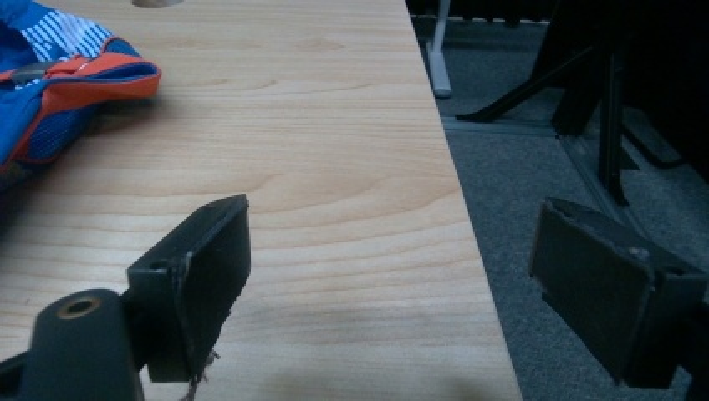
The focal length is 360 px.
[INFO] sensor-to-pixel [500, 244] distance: 94.1cm
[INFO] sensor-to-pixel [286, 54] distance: 28.4cm
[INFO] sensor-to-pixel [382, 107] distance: 23.3cm
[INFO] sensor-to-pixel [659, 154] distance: 122.8cm
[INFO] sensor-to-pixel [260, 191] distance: 17.4cm
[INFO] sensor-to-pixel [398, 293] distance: 13.8cm
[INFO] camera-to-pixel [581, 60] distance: 111.4cm
